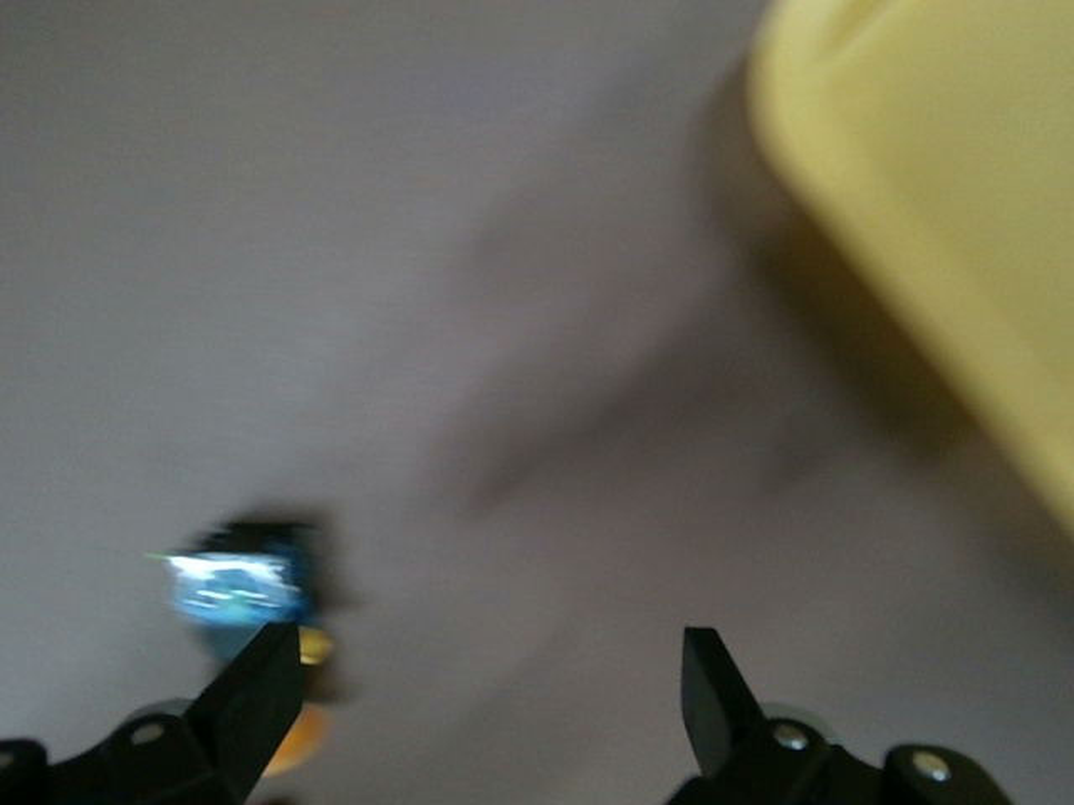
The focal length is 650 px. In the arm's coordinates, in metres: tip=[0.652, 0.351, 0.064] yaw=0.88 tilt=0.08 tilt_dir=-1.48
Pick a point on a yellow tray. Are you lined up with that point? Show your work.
Yellow tray: pixel (912, 118)
Spot straight below the gripper: (520, 537)
Offset right in the picture ≈ 0.125 m
Offset up in the picture ≈ 0.139 m
Picture right, in the arm's axes = (cos(yaw), sin(yaw)) = (cos(0.88), sin(0.88)) = (0.637, 0.771)
Picture up, in the arm's axes = (-sin(yaw), cos(yaw)) = (-0.771, 0.637)
Move = offset right × picture right + offset up × picture up = 0.125 × (0.637, 0.771) + 0.139 × (-0.771, 0.637) = (-0.028, 0.185) m
Goal = tip + move = (0.652, 0.351) + (-0.028, 0.185) = (0.624, 0.536) m
Length of the move = √((-0.028)² + 0.185²) = 0.187 m
Lined up (within 0.02 m)? 0.187 ≥ 0.02, so no
